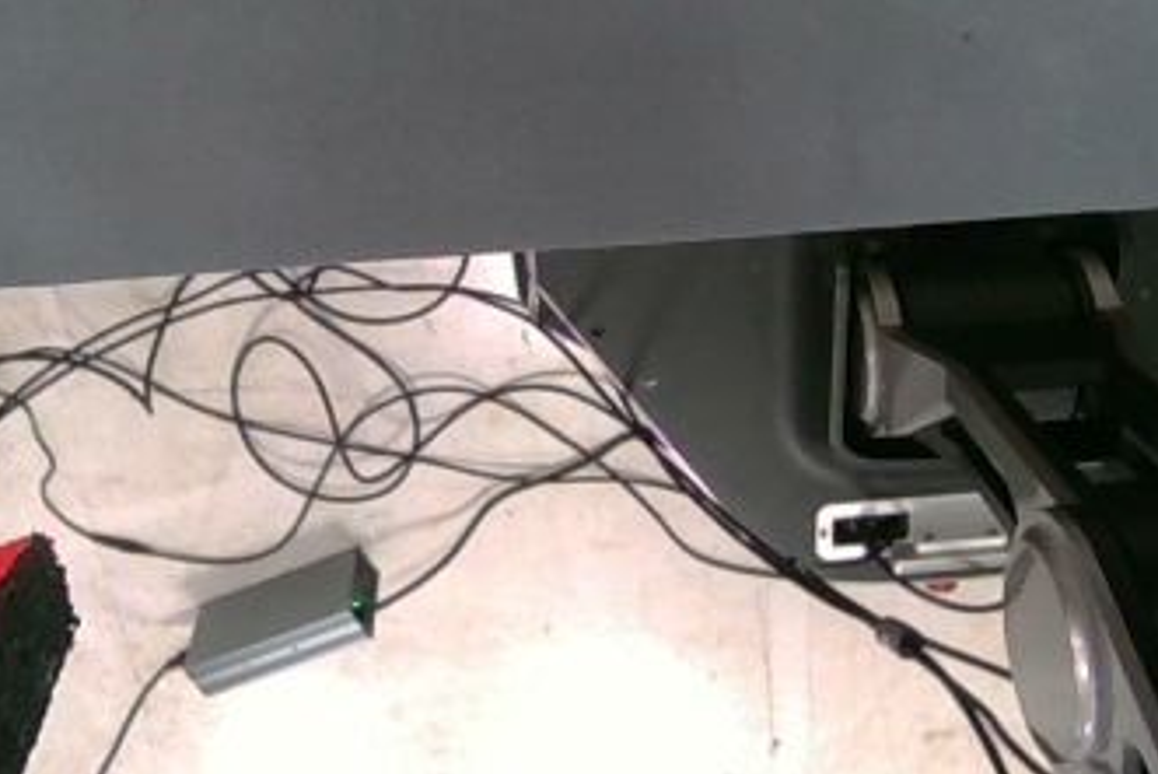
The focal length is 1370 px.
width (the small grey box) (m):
0.10
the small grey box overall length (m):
0.22
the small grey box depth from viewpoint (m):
1.44
